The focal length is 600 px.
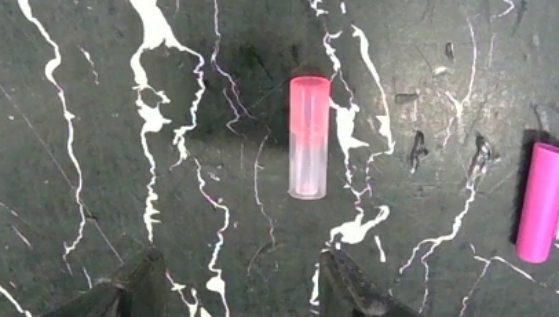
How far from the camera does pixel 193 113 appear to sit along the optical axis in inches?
7.91

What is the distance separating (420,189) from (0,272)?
16.4 cm

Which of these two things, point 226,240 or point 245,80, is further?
point 226,240

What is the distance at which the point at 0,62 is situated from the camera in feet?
0.65

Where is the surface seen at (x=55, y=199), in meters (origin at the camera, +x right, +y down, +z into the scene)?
(-0.082, 0.015, 0.216)

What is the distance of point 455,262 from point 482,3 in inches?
3.60

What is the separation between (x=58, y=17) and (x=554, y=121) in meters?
0.16

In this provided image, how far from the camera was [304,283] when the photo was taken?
225mm

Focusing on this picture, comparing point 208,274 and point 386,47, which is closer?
point 386,47

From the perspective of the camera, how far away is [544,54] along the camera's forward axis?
187mm

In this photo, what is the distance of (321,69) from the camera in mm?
193

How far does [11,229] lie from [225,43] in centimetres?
11.0

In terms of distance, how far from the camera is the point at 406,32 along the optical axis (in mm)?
187

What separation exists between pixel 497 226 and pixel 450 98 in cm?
5.1

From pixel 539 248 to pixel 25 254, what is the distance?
18.8cm

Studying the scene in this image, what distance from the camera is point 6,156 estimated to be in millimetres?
210

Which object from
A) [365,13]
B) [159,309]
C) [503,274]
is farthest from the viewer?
[503,274]

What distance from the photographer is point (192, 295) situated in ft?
0.75

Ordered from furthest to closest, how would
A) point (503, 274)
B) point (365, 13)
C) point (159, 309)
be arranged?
1. point (503, 274)
2. point (365, 13)
3. point (159, 309)

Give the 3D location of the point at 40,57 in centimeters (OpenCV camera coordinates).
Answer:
(-7.8, -3.3, 19.6)

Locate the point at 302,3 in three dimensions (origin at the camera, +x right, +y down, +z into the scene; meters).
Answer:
(0.007, -0.047, 0.185)

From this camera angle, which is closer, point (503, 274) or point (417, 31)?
point (417, 31)

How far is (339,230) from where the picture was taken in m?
0.21
